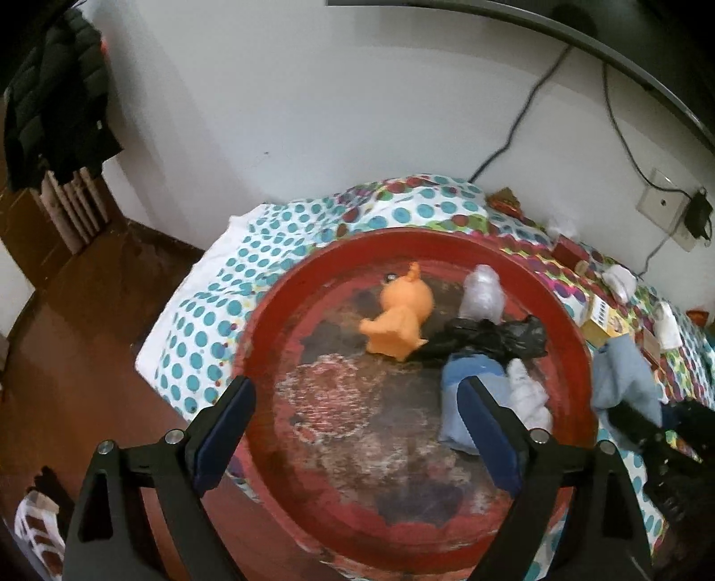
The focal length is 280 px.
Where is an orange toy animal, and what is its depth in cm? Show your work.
Location: (405, 299)
Edge pixels: (380, 293), (423, 344)
Apparent size = √((423 - 380)² + (344 - 293)²) = 67 px
Real size ≈ 5.7 cm
Distance = focal length · real size / apparent size = 280 · 5.7 / 67 = 23.8 cm
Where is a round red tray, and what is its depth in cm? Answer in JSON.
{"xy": [341, 452], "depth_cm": 19.1}
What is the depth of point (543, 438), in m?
0.063
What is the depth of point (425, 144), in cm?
39.3
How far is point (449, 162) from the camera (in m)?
0.397
